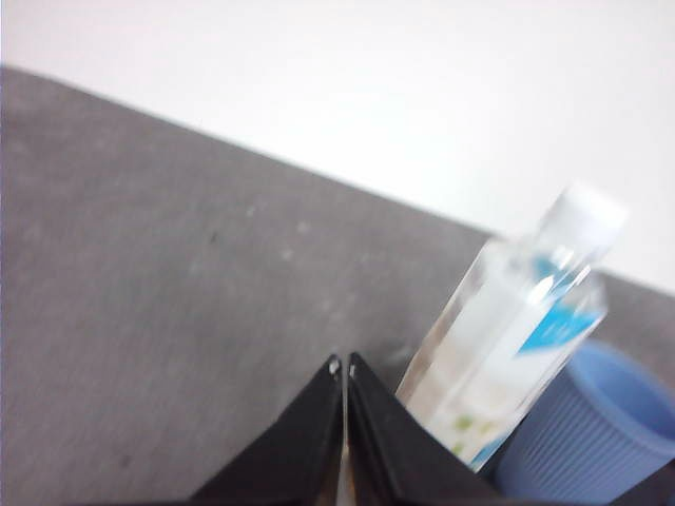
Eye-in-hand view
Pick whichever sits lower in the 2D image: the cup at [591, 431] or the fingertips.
The cup at [591, 431].
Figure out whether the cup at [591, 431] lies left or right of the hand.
Right.
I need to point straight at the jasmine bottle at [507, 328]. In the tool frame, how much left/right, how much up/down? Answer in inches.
2.8 in right / 1.4 in down.
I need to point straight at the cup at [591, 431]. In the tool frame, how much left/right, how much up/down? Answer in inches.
5.6 in right / 5.0 in down.
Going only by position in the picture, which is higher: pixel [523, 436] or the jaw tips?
The jaw tips.
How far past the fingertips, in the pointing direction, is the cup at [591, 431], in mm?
123 mm.
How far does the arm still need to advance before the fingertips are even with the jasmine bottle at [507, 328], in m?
0.087 m.
